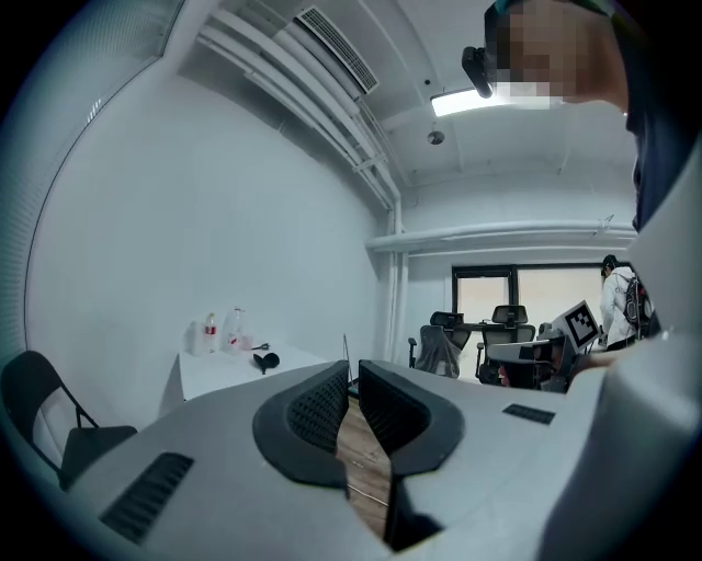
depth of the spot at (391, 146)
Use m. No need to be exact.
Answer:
1.9
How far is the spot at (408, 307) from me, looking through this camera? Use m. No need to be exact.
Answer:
2.4
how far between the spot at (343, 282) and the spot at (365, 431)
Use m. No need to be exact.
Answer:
1.6
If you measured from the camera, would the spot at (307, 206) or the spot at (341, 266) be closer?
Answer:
spot at (307, 206)
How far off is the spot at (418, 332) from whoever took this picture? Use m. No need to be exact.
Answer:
2.3
